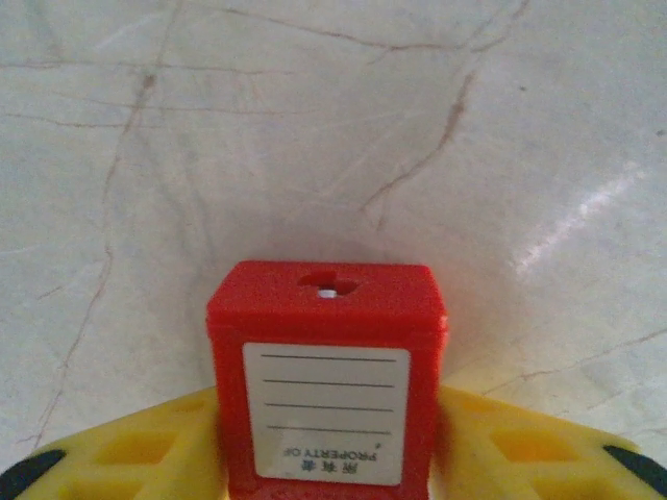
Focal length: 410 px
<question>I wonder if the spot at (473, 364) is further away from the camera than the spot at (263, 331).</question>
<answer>Yes.</answer>
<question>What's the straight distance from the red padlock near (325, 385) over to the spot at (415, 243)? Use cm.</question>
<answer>3.1</answer>
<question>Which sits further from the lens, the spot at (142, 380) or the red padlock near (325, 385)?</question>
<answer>spot at (142, 380)</answer>
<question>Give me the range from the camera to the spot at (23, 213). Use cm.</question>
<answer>8.3</answer>
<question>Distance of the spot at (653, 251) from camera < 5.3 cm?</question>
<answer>No.</answer>
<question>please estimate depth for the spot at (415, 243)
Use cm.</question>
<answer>7.8</answer>
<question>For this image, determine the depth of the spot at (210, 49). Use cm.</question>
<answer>6.9</answer>
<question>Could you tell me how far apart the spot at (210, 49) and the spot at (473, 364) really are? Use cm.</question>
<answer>7.9</answer>
